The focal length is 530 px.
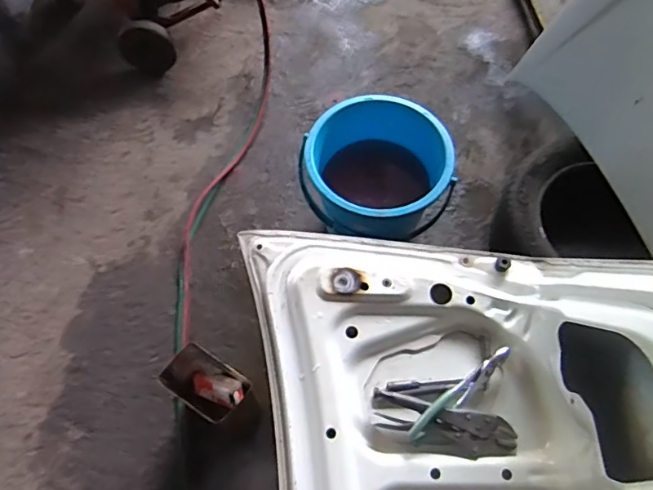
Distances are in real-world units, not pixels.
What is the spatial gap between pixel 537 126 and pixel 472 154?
0.235 m

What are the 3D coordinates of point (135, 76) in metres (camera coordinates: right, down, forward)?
(-0.634, -0.558, 1.759)

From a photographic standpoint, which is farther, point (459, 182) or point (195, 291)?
point (459, 182)

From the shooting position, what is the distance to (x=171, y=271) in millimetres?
1450

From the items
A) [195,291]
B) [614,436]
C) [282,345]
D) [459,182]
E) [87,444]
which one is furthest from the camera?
[459,182]

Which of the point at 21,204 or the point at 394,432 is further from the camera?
the point at 21,204

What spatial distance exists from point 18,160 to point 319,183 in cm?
101.9

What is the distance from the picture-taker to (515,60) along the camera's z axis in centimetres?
181.4

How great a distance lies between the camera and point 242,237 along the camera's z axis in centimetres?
92.2

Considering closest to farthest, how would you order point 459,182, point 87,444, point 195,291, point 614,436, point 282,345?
1. point 614,436
2. point 282,345
3. point 87,444
4. point 195,291
5. point 459,182

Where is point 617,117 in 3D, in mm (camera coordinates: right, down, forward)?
(808, -355, 1475)

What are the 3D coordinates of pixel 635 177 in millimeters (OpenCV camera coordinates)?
(853, -186, 1467)

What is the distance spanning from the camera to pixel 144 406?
1291mm

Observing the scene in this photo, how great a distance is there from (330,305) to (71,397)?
0.832m

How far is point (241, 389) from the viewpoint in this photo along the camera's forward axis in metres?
1.169

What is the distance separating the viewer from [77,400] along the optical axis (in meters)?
1.294

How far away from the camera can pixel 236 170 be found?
5.260ft

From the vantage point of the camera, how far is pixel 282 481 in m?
0.744

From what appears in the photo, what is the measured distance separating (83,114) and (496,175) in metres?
1.313

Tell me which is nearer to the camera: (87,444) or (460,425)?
(460,425)

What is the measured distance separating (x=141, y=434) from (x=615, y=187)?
1.436 metres

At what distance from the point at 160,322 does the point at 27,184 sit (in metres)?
0.630

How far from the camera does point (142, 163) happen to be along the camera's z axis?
161.6 cm
